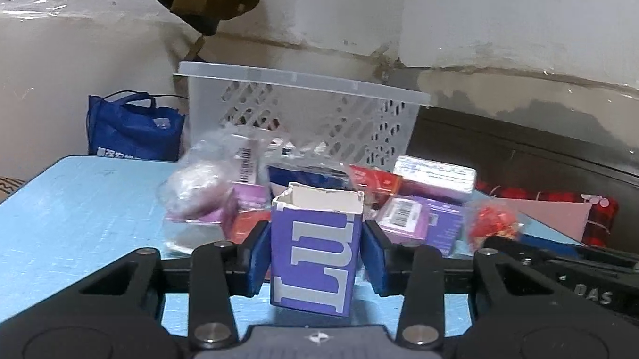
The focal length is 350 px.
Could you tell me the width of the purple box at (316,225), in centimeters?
The purple box at (316,225): about 3.5 cm.
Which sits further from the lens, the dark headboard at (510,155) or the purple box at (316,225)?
That would be the dark headboard.
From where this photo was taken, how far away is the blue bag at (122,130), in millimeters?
I'd estimate 776 mm.
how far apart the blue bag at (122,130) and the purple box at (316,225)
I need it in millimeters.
Just about 800 mm.
